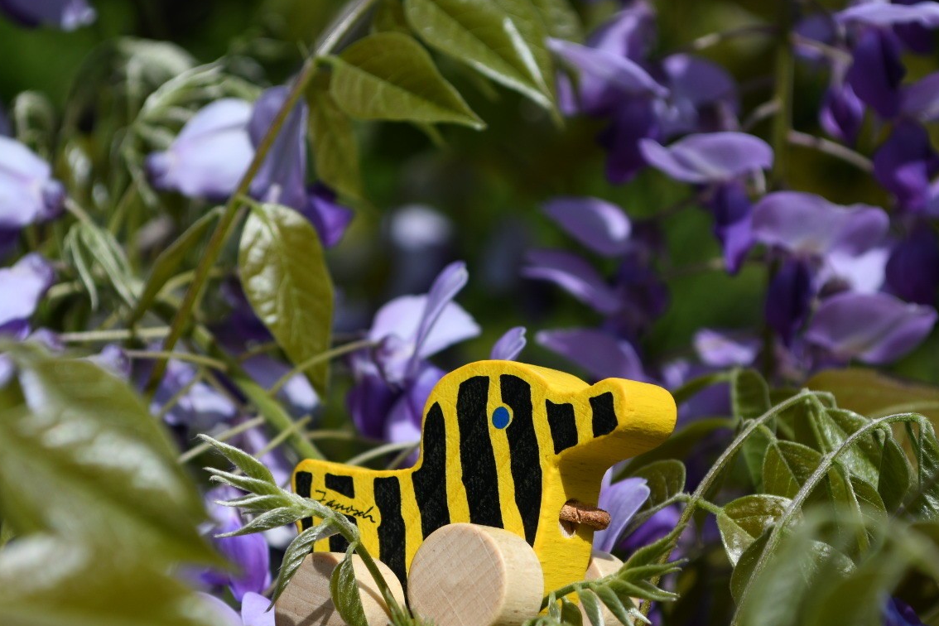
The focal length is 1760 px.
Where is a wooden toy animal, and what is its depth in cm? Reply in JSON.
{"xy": [479, 505], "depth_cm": 24.1}
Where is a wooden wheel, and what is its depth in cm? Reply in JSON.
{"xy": [474, 583], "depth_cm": 22.6}
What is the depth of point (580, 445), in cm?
22.9
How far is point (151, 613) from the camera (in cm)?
16.1
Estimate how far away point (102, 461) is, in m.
0.168
